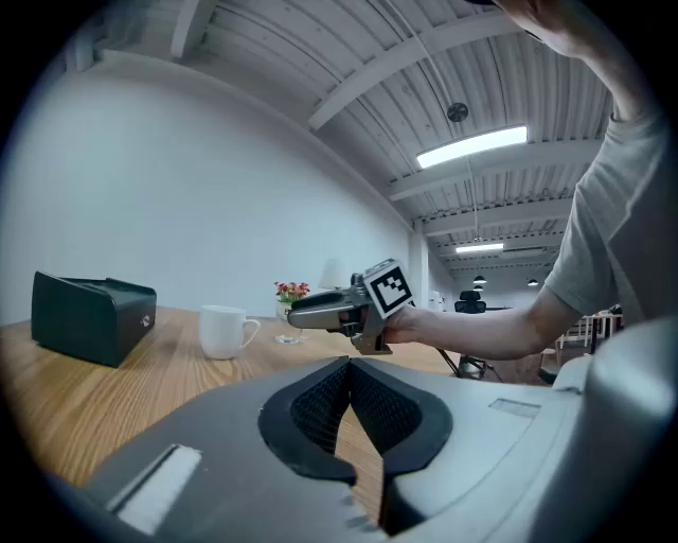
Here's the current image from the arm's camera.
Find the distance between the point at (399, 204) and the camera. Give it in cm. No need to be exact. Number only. 288
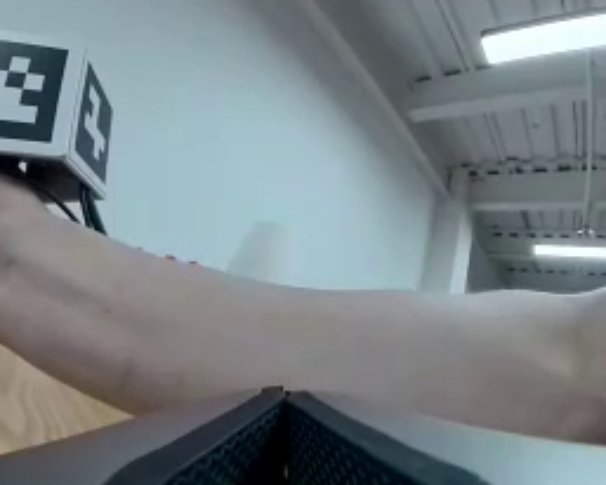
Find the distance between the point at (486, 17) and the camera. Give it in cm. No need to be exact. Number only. 193
